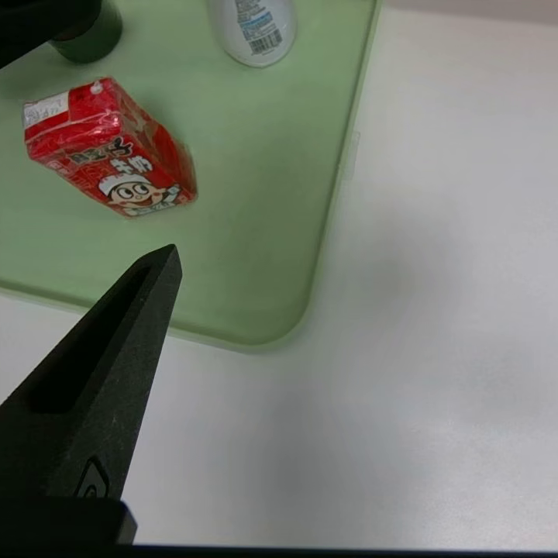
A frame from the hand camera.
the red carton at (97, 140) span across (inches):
2.1
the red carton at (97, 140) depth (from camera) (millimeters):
227
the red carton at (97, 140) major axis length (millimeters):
85
